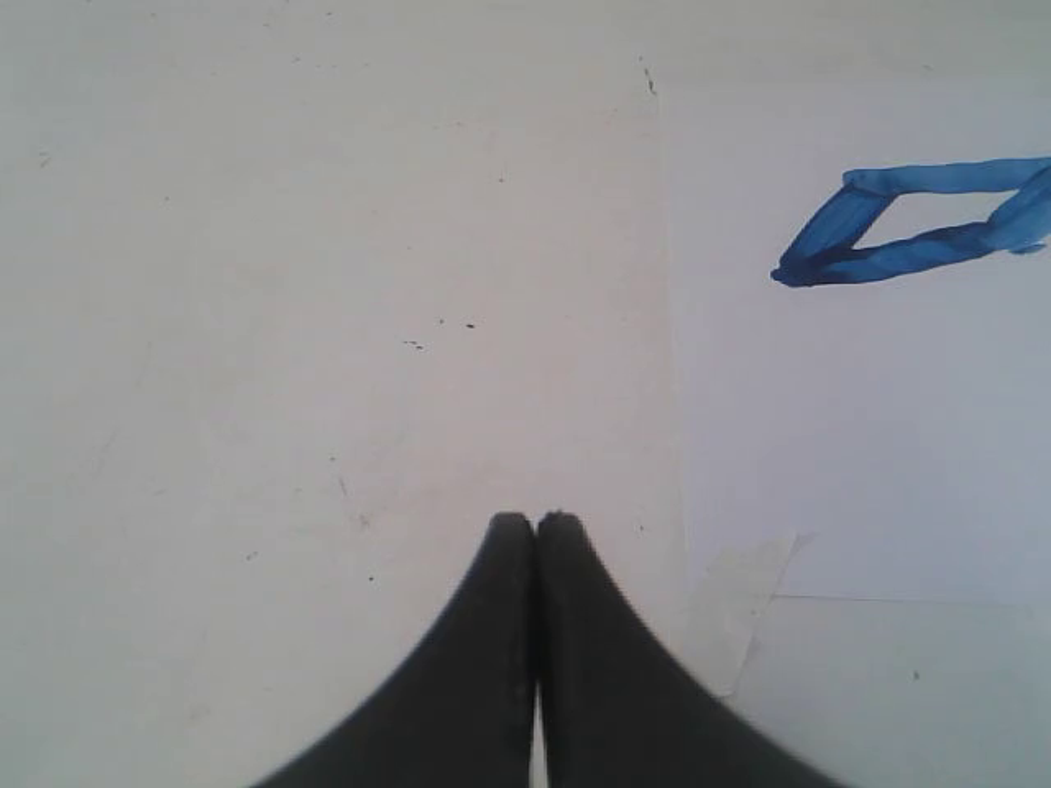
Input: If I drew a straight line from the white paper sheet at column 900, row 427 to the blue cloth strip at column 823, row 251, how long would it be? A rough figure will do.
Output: My estimate is 10 centimeters.
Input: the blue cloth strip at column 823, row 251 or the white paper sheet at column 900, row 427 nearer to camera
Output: The white paper sheet is in front.
